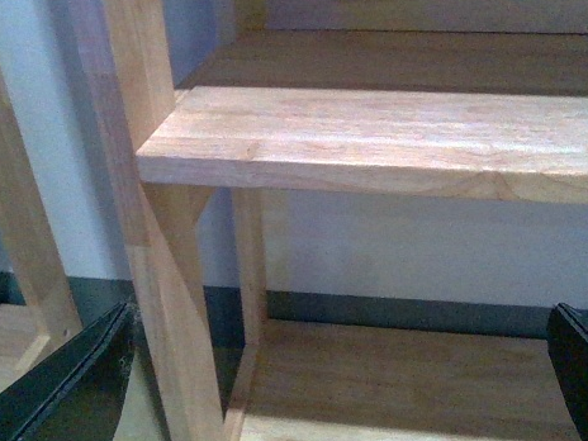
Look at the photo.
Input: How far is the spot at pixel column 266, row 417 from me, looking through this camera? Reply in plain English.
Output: The camera sees the spot at pixel column 266, row 417 at a depth of 585 mm.
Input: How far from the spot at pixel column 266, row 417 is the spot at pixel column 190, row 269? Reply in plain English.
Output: Measured in 3D, the distance from the spot at pixel column 190, row 269 to the spot at pixel column 266, row 417 is 322 mm.
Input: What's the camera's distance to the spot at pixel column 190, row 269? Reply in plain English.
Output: The distance between the lens and the spot at pixel column 190, row 269 is 331 mm.
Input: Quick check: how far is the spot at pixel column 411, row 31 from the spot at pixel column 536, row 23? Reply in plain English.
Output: The distance of the spot at pixel column 411, row 31 from the spot at pixel column 536, row 23 is about 110 mm.
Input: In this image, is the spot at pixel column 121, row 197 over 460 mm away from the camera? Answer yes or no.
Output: no
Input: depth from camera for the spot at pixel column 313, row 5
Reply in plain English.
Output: The z-distance from the camera to the spot at pixel column 313, row 5 is 463 mm.
